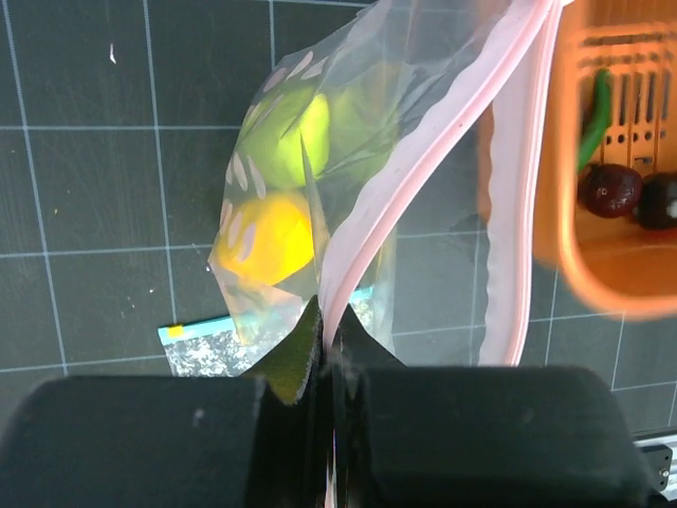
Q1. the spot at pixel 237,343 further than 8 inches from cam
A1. Yes.

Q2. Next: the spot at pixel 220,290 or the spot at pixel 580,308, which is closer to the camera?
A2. The spot at pixel 220,290.

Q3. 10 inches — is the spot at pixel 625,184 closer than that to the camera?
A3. No.

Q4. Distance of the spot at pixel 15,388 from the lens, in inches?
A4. Roughly 15.1 inches.

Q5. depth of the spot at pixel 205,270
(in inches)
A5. Roughly 15.5 inches.

